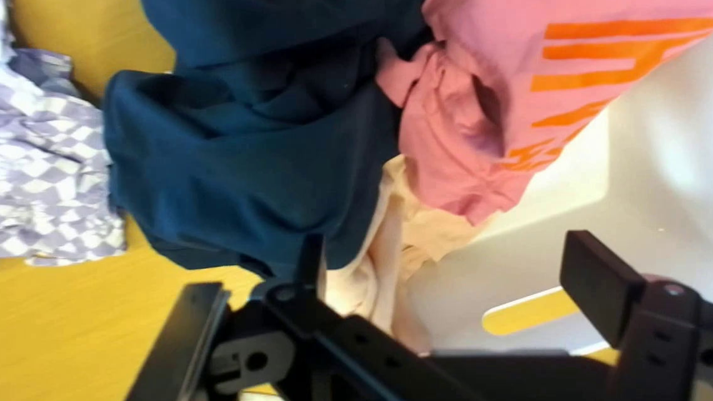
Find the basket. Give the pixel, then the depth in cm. x=685, y=229, 38.8 cm
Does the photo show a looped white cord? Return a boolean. False
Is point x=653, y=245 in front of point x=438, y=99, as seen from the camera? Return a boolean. False
